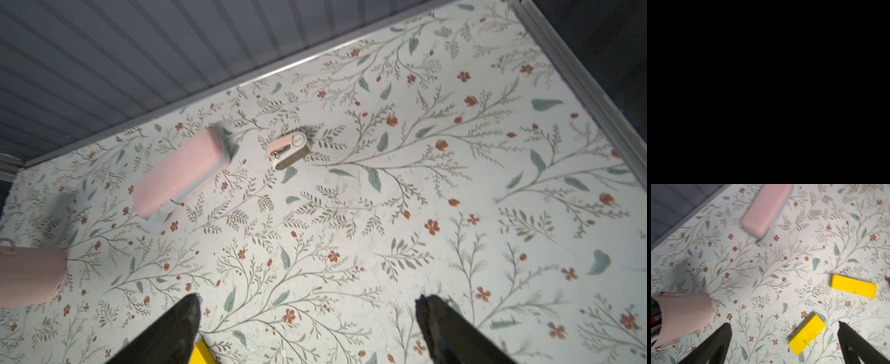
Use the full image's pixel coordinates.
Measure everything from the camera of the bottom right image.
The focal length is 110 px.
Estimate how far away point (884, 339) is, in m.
0.23
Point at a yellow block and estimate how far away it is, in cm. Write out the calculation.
Pixel: (807, 333)
Edges: (792, 349), (820, 319)
Span in the image = sqrt((820 - 792)^2 + (349 - 319)^2) = 41 px
True span: about 8.8 cm
Distance from the camera = focal length * true span / span in the image = 110 * 8.8 / 41 = 23.6 cm
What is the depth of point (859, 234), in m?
0.27
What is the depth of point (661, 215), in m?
0.35
